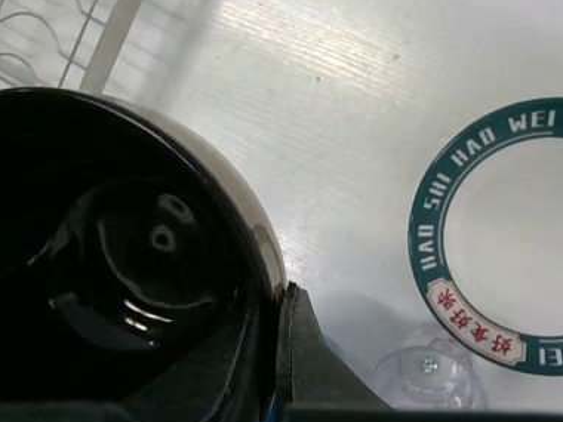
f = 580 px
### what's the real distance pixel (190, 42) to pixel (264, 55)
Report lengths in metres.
0.068

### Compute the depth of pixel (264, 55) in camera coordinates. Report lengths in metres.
0.484

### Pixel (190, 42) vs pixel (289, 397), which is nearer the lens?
pixel (289, 397)

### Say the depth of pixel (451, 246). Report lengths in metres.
0.444

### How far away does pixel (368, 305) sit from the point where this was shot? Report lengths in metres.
0.473

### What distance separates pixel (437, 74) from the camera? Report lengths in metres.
0.447

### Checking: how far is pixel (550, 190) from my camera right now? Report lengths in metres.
0.424

